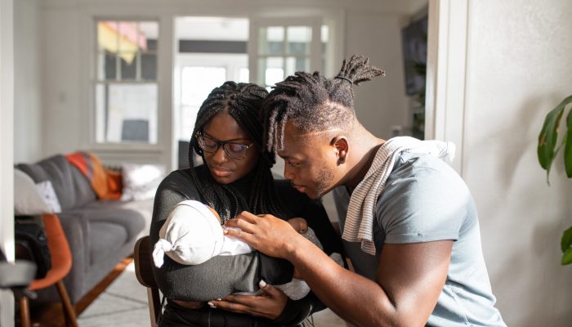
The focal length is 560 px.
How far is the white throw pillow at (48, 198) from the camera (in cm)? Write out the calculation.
Edges: (42, 181), (55, 213)
Physical size ~ 28.6 cm
Size in the image = sqrt((55 - 42)**2 + (213 - 181)**2) = 35 px
Distance from the camera = focal length * physical size / size in the image = 560 * 28.6 / 35 = 457.6 cm
